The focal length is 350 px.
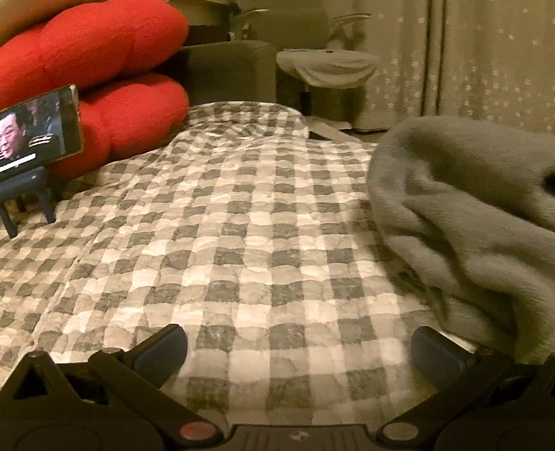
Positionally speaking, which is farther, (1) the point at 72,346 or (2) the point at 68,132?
(2) the point at 68,132

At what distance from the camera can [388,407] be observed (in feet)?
0.385

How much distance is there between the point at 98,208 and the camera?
306 millimetres

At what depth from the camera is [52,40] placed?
1.016ft

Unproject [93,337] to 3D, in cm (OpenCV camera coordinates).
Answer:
(-9.8, 5.7, 15.7)

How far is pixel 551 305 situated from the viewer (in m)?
0.104

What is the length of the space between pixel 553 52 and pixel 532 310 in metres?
2.175

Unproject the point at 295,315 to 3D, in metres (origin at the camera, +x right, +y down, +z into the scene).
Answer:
(0.009, 0.045, 0.169)

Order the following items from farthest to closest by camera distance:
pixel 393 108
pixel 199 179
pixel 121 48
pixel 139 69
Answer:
1. pixel 393 108
2. pixel 139 69
3. pixel 121 48
4. pixel 199 179

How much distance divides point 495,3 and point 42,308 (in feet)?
7.027

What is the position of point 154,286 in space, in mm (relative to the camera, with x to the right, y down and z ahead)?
(-72, 35, 189)

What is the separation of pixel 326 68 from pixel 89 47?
1050mm

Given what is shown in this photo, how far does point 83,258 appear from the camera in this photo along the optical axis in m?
0.225

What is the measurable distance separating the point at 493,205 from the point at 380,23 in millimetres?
1819

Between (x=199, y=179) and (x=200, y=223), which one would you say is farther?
(x=199, y=179)

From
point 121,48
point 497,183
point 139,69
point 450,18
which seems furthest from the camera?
point 450,18

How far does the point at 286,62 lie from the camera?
1200 millimetres

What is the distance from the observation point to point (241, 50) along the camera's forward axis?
581 millimetres

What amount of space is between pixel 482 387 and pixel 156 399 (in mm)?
79

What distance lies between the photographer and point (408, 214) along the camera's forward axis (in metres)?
0.168

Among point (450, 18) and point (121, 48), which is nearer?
point (121, 48)

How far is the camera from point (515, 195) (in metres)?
0.126

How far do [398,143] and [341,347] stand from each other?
111 mm
